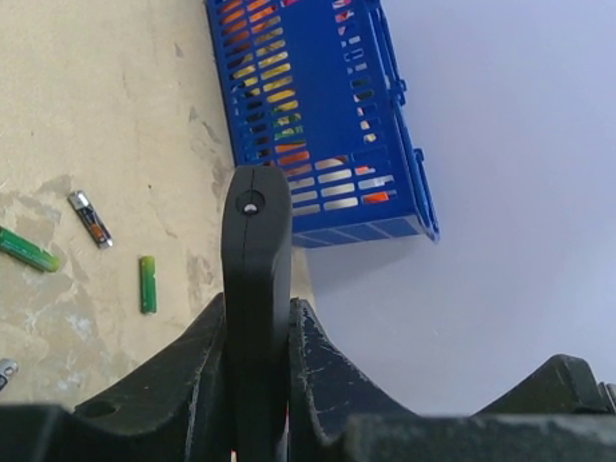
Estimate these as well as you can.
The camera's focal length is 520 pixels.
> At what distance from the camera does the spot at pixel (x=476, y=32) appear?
84.6 centimetres.
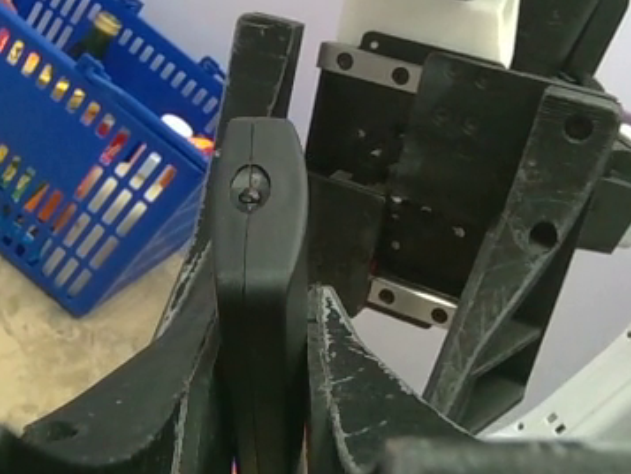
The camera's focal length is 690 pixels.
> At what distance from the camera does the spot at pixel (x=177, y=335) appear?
11.0 centimetres.
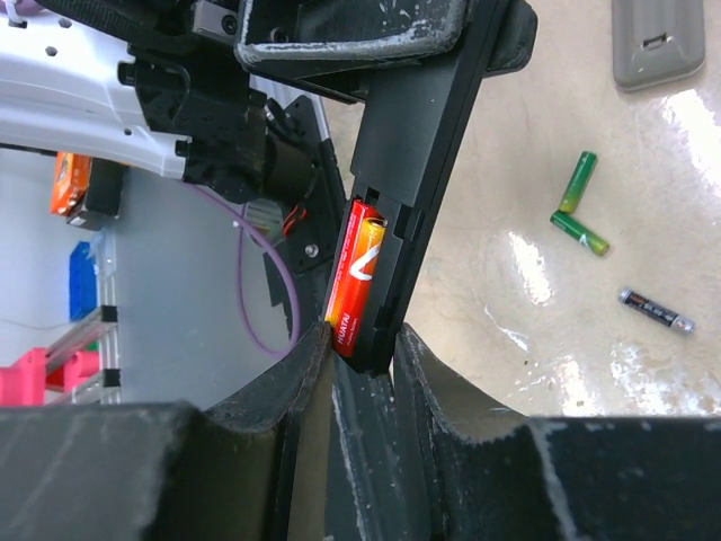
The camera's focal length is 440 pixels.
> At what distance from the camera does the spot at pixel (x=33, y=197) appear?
210.7 centimetres.
